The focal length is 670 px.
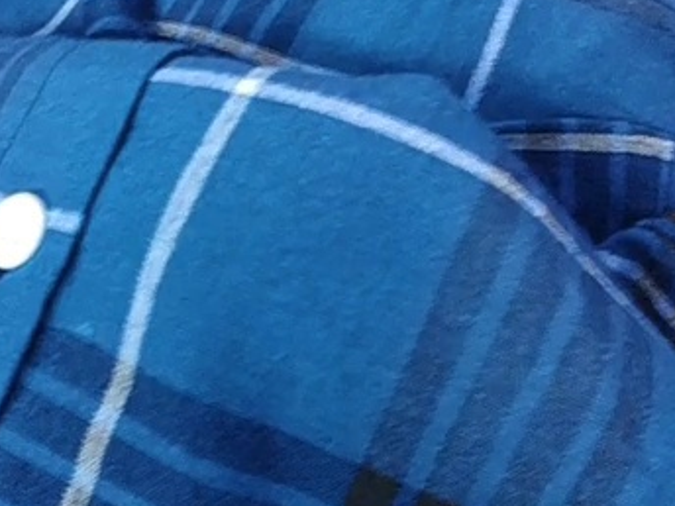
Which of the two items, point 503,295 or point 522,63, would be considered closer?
point 503,295

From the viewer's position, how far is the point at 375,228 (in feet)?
0.30

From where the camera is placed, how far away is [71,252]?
0.322 ft

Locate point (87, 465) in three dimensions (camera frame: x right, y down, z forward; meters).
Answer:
(-0.035, 0.030, 0.087)

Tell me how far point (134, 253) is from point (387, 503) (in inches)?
1.98

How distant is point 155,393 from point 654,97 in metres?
0.11

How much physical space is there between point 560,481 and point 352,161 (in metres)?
0.05

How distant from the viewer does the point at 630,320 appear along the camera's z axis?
9.2 centimetres

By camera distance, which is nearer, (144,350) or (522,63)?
(144,350)

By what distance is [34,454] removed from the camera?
0.09 metres

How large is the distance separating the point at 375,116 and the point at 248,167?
0.065 feet

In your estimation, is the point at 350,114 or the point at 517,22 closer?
the point at 350,114

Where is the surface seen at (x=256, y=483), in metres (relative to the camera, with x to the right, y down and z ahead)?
(-0.011, 0.031, 0.086)

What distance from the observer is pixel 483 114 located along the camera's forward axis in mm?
134

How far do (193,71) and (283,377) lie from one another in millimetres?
51

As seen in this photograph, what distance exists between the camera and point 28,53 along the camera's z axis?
122mm

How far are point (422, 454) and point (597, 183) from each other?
0.07 metres

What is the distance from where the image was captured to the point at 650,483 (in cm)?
8.1

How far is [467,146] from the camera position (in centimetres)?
9.5

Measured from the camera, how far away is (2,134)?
0.11 metres

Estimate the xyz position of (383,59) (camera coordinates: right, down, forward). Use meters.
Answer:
(0.010, -0.041, 0.140)
